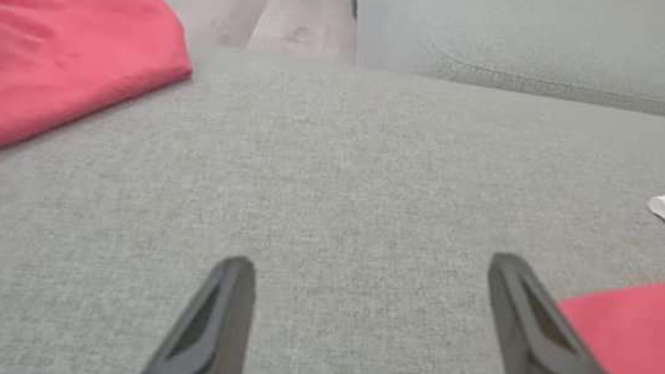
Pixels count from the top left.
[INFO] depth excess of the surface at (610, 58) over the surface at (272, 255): 425 mm.
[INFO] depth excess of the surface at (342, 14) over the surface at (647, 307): 1655 mm.
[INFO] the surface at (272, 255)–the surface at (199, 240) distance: 28 mm.
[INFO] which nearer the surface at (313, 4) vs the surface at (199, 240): The surface at (199, 240).
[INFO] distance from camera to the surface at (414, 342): 201 mm.
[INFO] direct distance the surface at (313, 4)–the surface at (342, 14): 105 mm.
